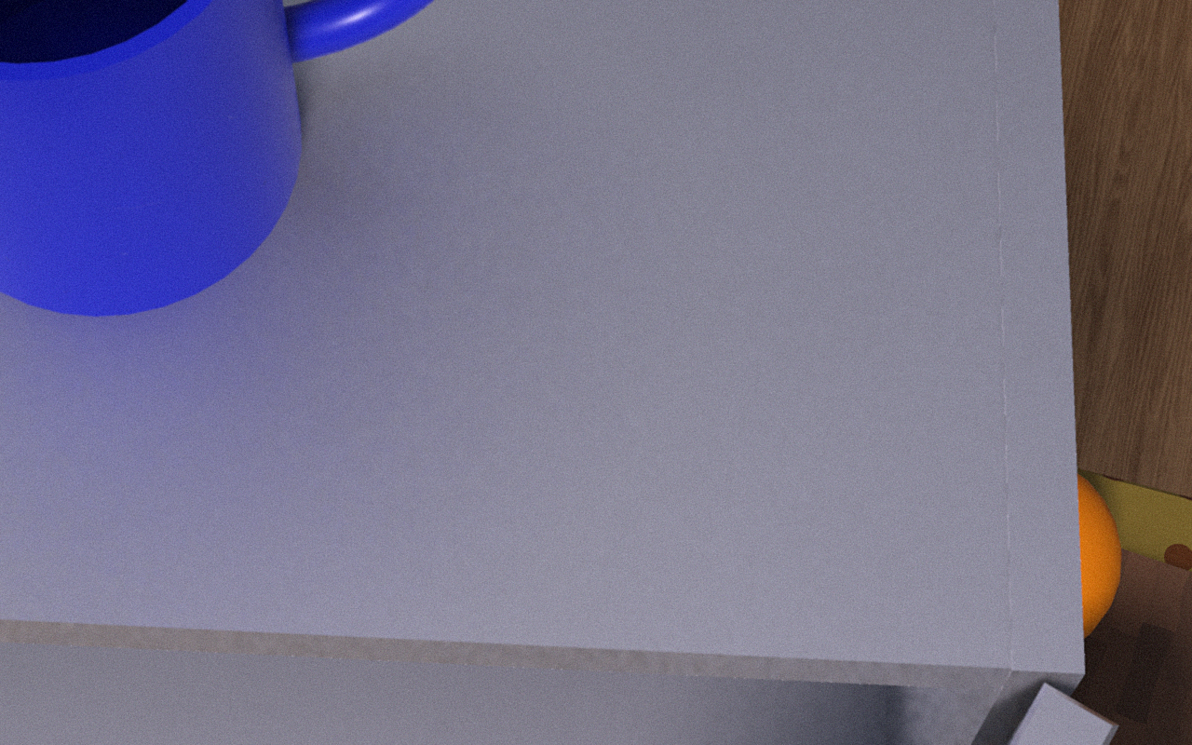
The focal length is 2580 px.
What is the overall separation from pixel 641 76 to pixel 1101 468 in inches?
59.21

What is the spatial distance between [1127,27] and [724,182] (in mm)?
1692

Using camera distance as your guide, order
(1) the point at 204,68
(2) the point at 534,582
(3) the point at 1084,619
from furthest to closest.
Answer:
(3) the point at 1084,619 → (2) the point at 534,582 → (1) the point at 204,68

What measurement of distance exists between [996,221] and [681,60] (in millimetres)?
65

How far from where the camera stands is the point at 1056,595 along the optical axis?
0.436 m

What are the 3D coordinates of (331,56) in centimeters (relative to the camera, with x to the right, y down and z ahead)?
(-4.9, -5.8, 47.6)

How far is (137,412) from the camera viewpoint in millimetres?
446

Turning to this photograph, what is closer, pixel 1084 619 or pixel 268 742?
pixel 268 742

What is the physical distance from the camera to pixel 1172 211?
2.022 meters

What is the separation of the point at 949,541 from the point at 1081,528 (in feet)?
1.542

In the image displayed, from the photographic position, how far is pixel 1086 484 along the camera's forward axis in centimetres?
91.3

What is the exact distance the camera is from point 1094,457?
1.932 meters

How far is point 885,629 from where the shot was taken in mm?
433

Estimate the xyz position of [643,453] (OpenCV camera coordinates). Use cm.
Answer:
(0.8, 1.4, 44.5)

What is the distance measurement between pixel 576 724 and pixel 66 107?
0.246 m

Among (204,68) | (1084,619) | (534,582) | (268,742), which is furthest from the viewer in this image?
(1084,619)

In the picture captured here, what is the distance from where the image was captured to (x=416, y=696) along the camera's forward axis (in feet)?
1.938

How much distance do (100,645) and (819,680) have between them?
0.403 ft

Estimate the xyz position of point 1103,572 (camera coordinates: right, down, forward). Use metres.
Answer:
(0.177, 0.070, 0.899)

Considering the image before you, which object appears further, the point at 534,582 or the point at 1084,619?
the point at 1084,619

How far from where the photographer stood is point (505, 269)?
0.459 metres

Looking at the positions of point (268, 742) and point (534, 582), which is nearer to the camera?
point (534, 582)

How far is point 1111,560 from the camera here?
0.903 m
